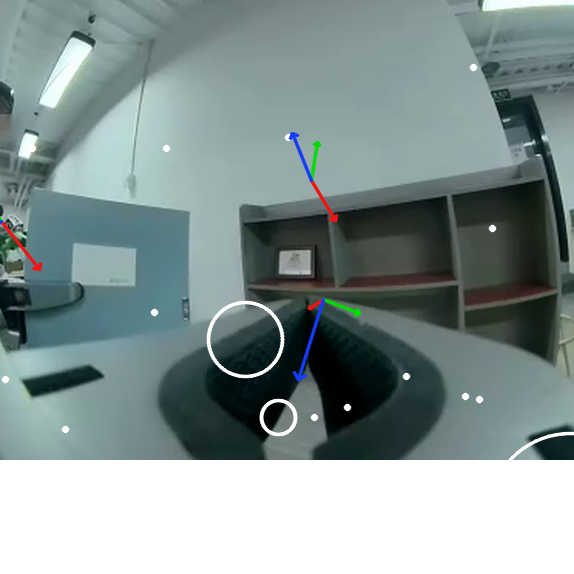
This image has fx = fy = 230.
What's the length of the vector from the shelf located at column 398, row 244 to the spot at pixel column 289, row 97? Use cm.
~67.8 cm
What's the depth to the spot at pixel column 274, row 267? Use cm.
~84.2 cm
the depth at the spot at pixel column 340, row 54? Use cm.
~71.4 cm
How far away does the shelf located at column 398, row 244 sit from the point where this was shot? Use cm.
~65.0 cm
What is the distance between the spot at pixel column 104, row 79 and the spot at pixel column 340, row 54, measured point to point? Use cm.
~241.2 cm
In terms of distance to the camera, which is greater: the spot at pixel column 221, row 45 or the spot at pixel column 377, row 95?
The spot at pixel column 221, row 45
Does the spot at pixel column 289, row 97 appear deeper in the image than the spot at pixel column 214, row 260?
No
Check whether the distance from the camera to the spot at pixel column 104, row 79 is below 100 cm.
No
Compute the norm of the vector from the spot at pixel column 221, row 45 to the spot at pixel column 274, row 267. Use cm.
~118.8 cm
